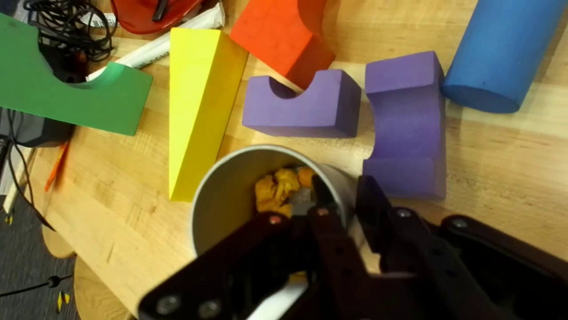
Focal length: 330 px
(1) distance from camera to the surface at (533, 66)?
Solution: That's 15.3 cm.
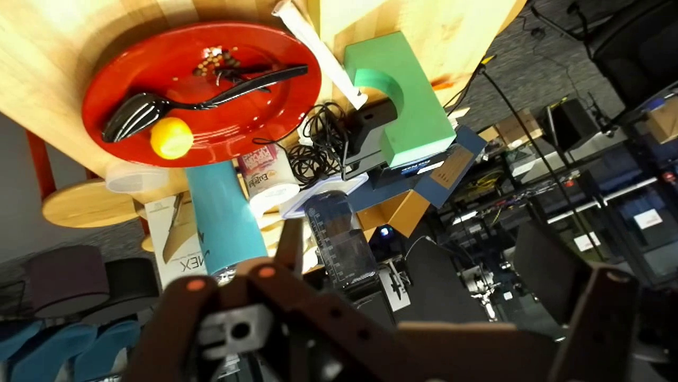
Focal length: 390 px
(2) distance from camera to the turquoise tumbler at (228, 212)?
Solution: That's 56.2 cm.
